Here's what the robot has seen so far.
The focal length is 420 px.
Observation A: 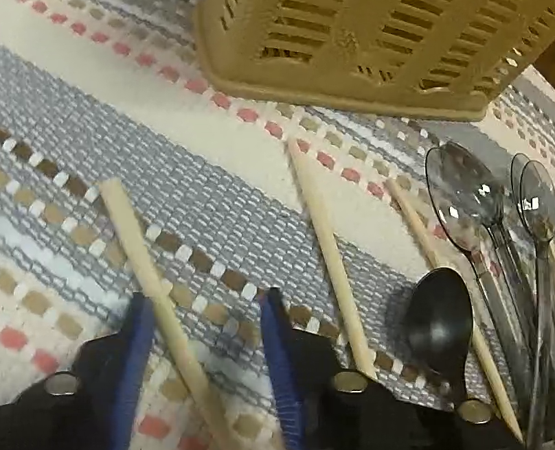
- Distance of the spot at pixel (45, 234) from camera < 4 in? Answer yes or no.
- No.
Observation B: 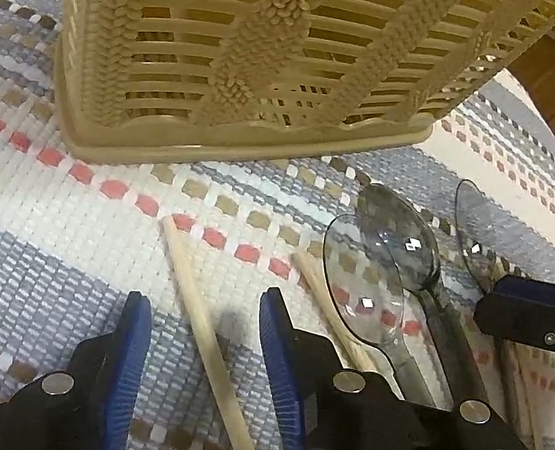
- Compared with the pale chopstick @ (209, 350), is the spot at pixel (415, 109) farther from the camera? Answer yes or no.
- Yes.
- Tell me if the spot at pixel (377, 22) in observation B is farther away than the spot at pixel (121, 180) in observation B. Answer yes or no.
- No.
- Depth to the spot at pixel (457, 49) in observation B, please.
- 5.3 in.
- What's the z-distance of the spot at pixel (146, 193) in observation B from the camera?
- 5.6 in.
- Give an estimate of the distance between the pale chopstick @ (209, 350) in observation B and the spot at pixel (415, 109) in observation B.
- 5.1 in.
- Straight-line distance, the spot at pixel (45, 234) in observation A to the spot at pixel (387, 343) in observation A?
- 5.1 in.
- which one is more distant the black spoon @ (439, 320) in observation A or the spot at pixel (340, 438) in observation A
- The black spoon @ (439, 320) in observation A.
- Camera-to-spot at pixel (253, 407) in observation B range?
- 5.2 in.
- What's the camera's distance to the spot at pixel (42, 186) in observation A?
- 5.1 in.
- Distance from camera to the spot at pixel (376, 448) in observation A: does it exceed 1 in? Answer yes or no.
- Yes.
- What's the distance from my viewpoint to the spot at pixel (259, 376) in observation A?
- 5.2 in.
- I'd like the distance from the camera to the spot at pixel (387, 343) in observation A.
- 6.1 in.
